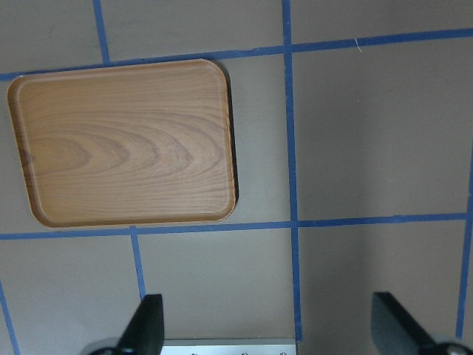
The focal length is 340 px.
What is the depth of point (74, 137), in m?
0.462
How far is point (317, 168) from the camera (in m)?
0.480
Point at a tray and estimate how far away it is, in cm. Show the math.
Position in the image: (122, 144)
Opposite edges: (20, 156), (231, 138)
Size in the image = sqrt((231 - 20)**2 + (156 - 138)**2) = 212 px
Actual size ~ 28.8 cm
Distance = focal length * actual size / size in the image = 340 * 28.8 / 212 = 46.2 cm
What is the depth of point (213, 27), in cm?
43.8
